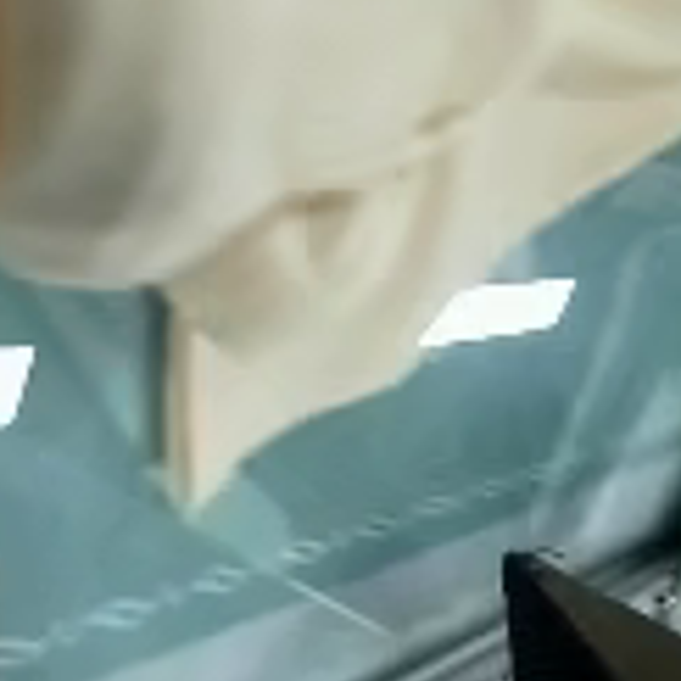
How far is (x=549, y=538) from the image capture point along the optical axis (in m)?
0.530

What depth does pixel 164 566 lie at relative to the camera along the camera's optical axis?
12.08 inches

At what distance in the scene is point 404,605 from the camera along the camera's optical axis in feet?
1.450

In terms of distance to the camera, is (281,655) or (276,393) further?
(281,655)

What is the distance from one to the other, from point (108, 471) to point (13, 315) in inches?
2.10

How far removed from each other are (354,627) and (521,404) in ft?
0.294

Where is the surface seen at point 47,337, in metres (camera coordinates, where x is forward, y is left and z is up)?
(0.237, 0.052, 0.001)

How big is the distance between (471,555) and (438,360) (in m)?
0.123

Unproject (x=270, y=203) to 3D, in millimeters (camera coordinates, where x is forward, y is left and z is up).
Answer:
(255, 13, 26)

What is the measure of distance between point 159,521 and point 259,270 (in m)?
0.063

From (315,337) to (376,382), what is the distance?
0.137ft

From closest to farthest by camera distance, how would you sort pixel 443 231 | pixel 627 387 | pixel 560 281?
pixel 443 231 → pixel 560 281 → pixel 627 387

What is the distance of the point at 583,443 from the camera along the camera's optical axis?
505mm

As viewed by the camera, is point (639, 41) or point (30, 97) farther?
point (639, 41)

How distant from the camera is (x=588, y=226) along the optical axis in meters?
0.406

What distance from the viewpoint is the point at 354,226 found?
0.293 m

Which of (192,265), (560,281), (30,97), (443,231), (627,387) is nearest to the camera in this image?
(30,97)

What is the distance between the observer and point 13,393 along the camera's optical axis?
9.31 inches

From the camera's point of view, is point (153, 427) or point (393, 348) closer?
point (153, 427)

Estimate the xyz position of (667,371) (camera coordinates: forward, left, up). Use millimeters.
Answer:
(542, -130, -12)

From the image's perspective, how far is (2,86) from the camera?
0.639ft

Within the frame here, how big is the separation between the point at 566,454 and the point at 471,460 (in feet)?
0.272

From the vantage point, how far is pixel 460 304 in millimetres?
361
